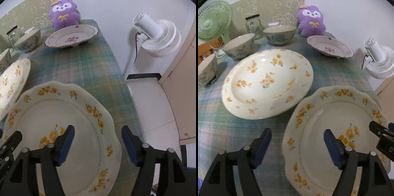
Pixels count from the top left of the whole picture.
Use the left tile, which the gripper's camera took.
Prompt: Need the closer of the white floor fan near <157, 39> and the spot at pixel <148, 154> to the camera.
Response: spot at pixel <148, 154>

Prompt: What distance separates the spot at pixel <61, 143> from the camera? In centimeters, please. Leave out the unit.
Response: 7

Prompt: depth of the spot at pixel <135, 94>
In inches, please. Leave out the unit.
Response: 38

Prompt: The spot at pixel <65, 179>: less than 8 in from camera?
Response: yes

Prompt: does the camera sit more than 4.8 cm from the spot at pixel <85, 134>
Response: yes

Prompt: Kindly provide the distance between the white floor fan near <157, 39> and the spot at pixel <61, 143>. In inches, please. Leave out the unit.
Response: 22

